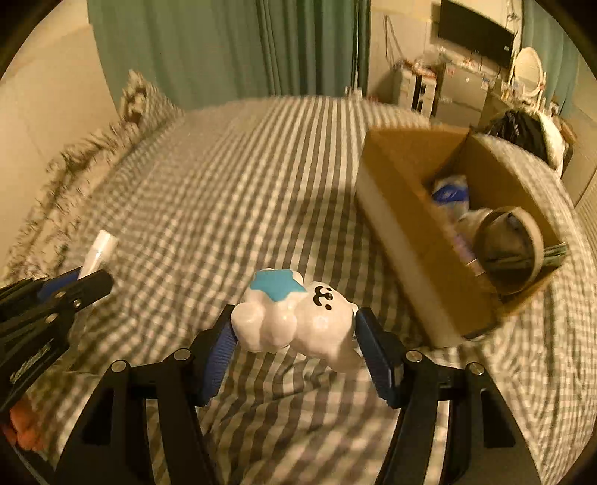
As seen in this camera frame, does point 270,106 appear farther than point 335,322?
Yes

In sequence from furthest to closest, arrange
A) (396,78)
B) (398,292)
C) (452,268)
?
(396,78)
(398,292)
(452,268)

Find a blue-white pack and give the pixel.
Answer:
(450, 192)

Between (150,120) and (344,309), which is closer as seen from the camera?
(344,309)

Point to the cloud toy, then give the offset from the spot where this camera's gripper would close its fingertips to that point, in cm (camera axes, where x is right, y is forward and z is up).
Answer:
(295,321), offset (-0.2, -3.1, 0.5)

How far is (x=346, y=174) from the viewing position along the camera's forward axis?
31.8 centimetres

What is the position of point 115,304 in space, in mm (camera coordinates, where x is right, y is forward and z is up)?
(-232, 218, -68)

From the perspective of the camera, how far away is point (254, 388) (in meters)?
0.180

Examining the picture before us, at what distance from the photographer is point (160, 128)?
0.512 metres

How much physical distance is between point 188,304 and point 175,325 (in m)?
0.030

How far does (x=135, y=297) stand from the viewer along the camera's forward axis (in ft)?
0.755

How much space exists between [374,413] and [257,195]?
29.0 centimetres

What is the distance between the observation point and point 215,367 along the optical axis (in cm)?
7.3

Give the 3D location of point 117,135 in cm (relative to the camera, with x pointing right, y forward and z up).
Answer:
(-40.5, 34.8, 25.7)

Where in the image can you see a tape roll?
(509, 253)

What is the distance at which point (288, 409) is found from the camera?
14.8 cm

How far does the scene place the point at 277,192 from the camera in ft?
1.035

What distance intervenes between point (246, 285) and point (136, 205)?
260mm

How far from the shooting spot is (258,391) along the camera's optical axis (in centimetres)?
17.7

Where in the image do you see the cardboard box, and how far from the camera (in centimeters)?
(407,224), 17.8 centimeters

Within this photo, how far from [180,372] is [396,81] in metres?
1.916
